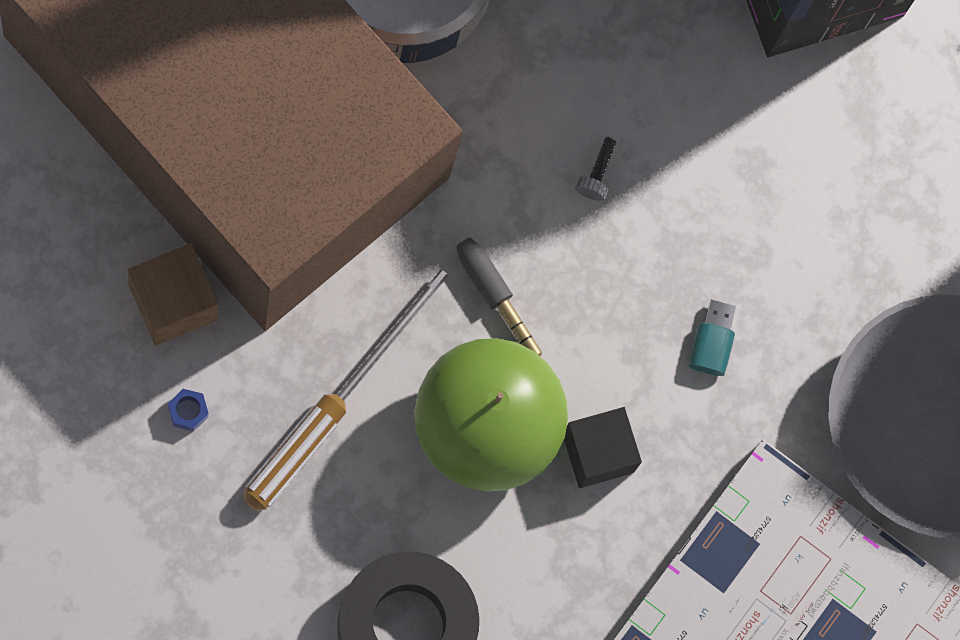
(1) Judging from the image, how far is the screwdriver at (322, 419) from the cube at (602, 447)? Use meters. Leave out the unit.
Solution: 0.12
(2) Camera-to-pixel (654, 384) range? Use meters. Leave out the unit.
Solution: 1.44
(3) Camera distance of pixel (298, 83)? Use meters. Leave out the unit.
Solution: 1.38
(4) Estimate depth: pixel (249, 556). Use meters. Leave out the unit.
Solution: 1.41
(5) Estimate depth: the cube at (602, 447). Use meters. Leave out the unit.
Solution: 1.41
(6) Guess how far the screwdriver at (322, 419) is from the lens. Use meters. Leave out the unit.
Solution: 1.41
